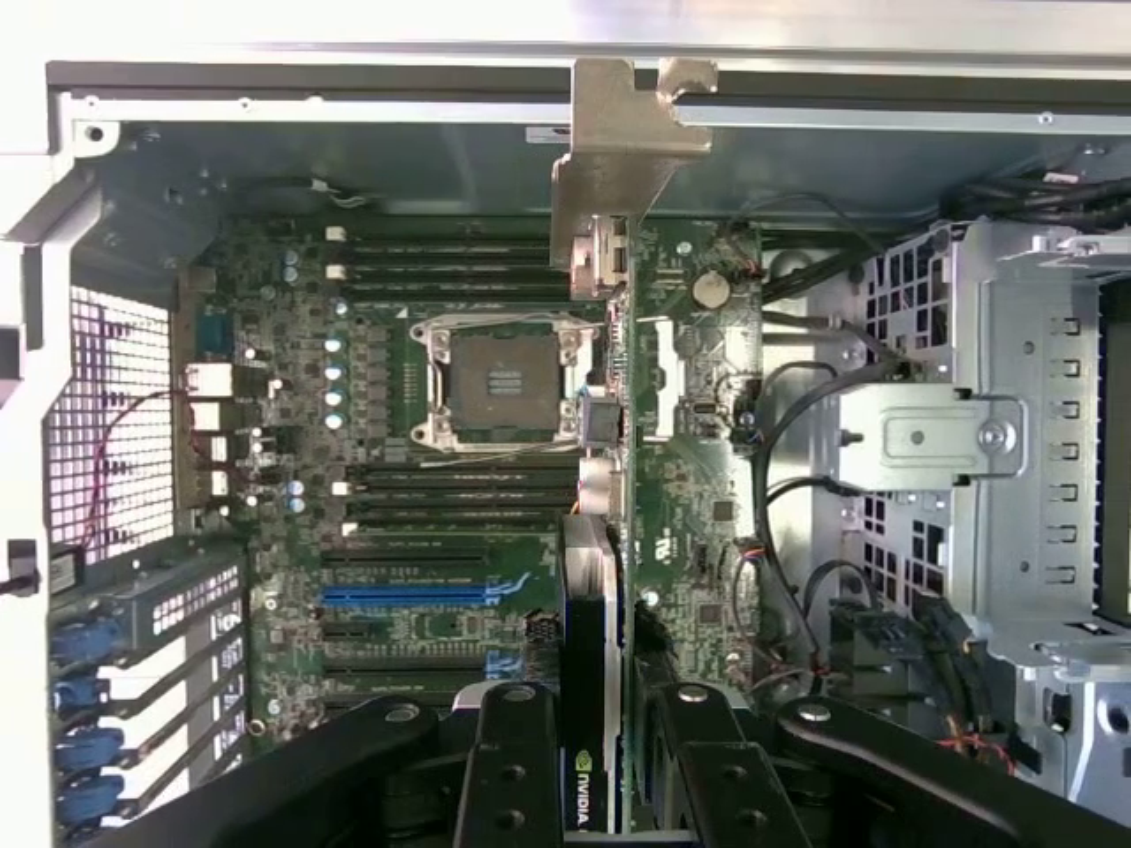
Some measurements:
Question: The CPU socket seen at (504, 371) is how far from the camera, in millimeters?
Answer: 381 mm.

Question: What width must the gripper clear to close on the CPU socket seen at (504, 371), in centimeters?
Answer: 8.4 cm.

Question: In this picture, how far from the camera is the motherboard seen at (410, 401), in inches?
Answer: 15.0 in.

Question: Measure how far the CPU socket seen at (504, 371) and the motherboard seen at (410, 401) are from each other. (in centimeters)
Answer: 5.4 cm.

